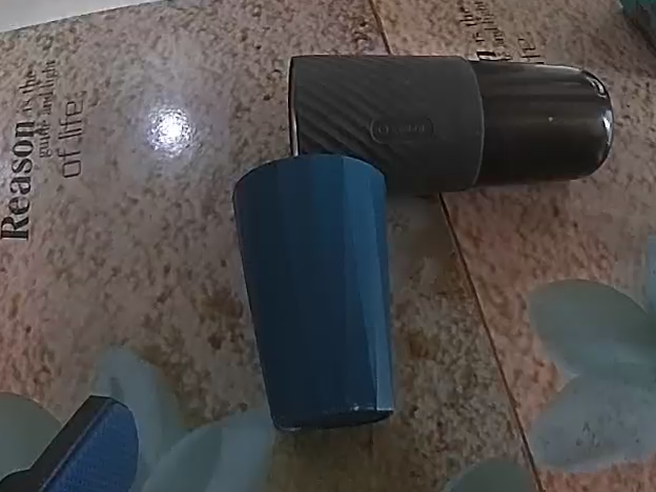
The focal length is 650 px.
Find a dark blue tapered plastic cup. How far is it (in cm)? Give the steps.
Location: (309, 214)
Edges: (307, 156), (318, 427)
Apparent size = √((318 − 307)² + (427 − 156)²) = 271 px
Real size ≈ 11.8 cm
Depth = focal length × real size / apparent size = 650 × 11.8 / 271 = 28.3 cm
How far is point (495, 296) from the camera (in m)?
0.351
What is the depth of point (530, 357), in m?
0.334
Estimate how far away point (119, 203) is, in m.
0.345
